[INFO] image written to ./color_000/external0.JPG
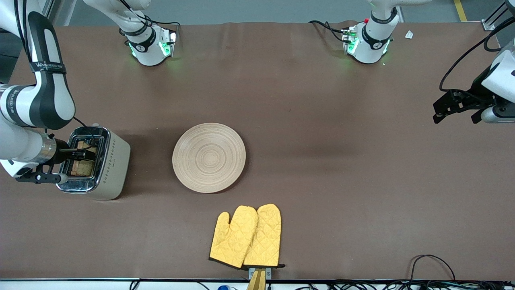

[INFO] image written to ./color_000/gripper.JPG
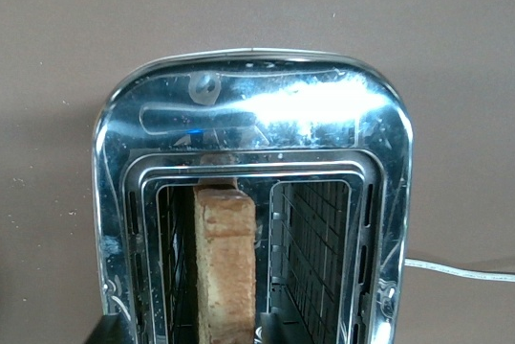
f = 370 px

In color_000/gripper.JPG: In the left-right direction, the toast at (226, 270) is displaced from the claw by 1.5 cm right.
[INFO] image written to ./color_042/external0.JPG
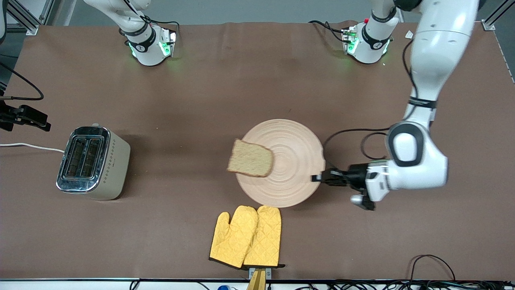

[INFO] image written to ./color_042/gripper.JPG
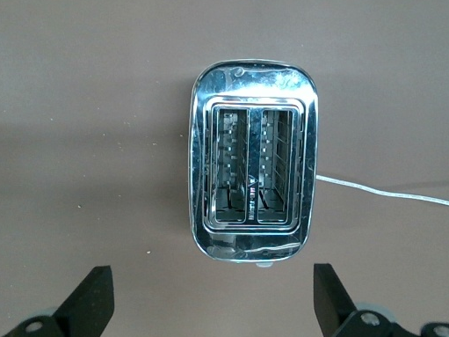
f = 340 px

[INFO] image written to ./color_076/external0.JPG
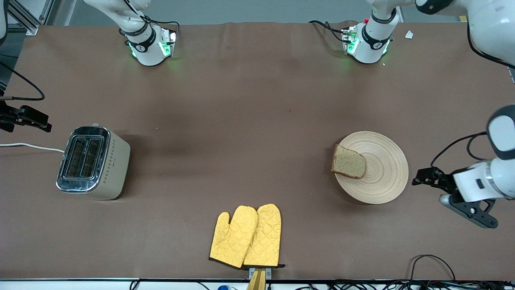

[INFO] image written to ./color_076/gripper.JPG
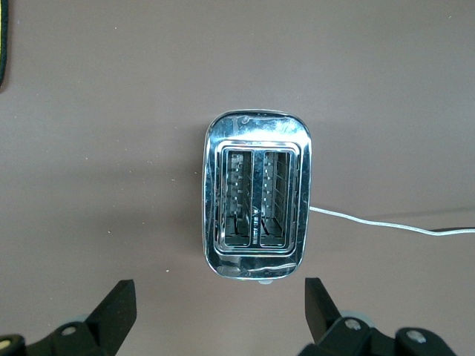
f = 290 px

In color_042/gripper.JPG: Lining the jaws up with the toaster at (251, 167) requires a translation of 3.3 cm right and 0.5 cm up.
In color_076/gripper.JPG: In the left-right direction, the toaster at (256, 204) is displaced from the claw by 3.9 cm right.
